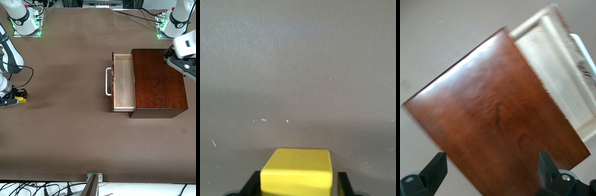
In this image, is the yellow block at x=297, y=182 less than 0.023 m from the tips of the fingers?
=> no
